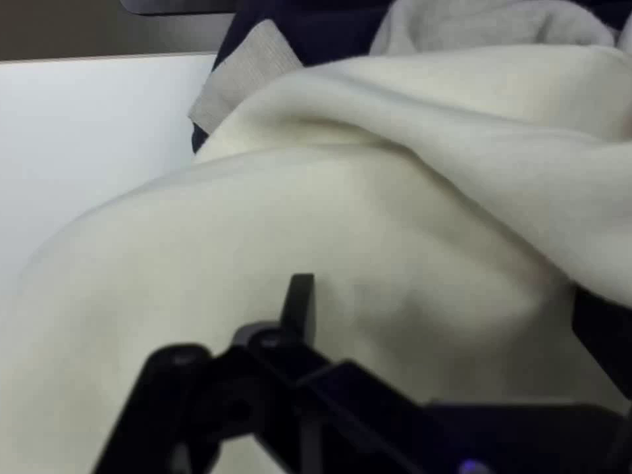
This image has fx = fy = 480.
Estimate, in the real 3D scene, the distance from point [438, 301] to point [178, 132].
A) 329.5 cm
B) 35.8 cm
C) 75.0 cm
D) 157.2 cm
B
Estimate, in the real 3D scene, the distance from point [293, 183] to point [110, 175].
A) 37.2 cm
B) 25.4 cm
A
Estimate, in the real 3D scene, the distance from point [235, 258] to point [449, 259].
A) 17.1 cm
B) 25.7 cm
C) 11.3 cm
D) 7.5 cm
D
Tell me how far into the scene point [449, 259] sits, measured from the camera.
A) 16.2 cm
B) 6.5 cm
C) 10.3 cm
A
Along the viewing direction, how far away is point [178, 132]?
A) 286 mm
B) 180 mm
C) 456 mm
C
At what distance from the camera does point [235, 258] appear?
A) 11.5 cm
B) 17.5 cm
B
